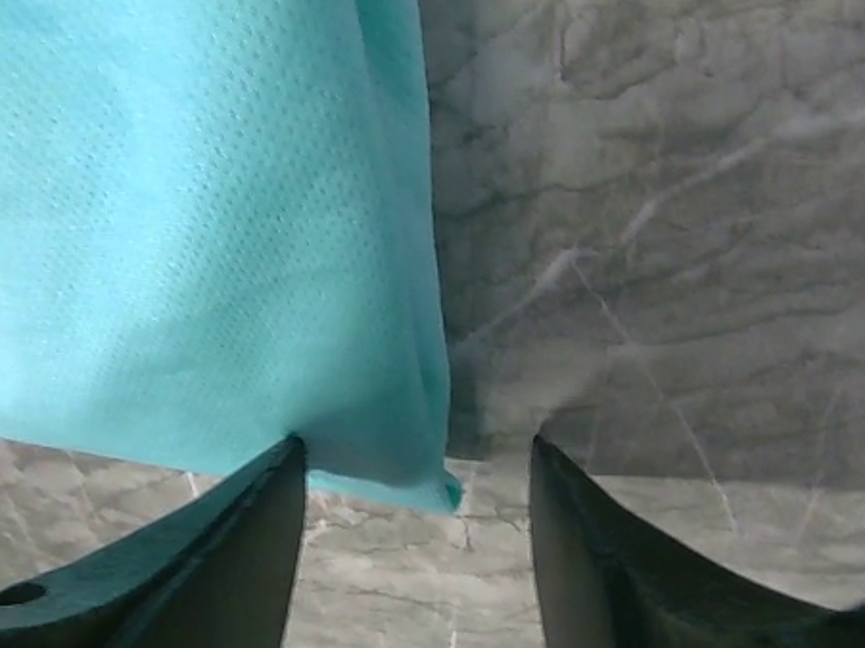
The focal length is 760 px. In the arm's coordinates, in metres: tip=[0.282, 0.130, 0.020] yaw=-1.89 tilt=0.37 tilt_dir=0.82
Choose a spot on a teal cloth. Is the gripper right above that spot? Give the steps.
Teal cloth: pixel (121, 138)
Spot straight below the gripper: (413, 457)
Error right in the image ≈ -0.041 m
Error up in the image ≈ 0.064 m
Image right, in the arm's axes = (cos(yaw), sin(yaw)) = (cos(-1.89), sin(-1.89)) = (-0.314, -0.949)
Image up, in the arm's axes = (-sin(yaw), cos(yaw)) = (0.949, -0.314)
Move = error right × image right + error up × image up = -0.041 × (-0.314, -0.949) + 0.064 × (0.949, -0.314) = (0.074, 0.019) m
Goal = tip + move = (0.282, 0.130) + (0.074, 0.019) = (0.356, 0.149) m
Length of the move = √(0.074² + 0.019²) = 0.076 m
Lined up (within 0.02 m)? 0.076 ≥ 0.02, so no
